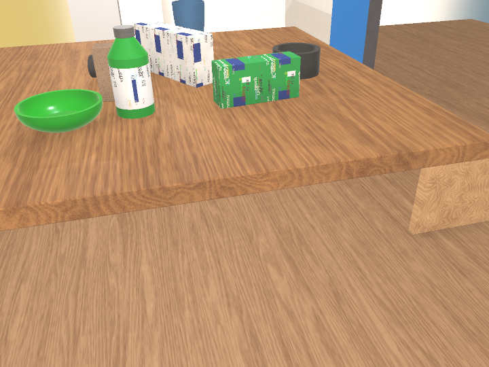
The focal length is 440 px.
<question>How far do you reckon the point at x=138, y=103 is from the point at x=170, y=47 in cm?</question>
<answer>roughly 19.8 cm</answer>
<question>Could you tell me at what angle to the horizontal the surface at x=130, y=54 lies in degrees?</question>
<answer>roughly 56°</answer>
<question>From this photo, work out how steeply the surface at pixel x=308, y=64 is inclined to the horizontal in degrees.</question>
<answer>roughly 90°</answer>
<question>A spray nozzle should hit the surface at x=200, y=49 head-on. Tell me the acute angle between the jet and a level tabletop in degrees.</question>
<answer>roughly 0°</answer>
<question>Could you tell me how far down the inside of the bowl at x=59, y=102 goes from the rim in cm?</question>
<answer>roughly 2.8 cm</answer>
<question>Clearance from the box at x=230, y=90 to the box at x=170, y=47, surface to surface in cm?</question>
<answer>roughly 8.0 cm</answer>
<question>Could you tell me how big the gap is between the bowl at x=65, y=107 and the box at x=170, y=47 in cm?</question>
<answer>roughly 18.3 cm</answer>
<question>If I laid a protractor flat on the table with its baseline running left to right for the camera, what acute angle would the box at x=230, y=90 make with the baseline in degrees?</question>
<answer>roughly 21°</answer>
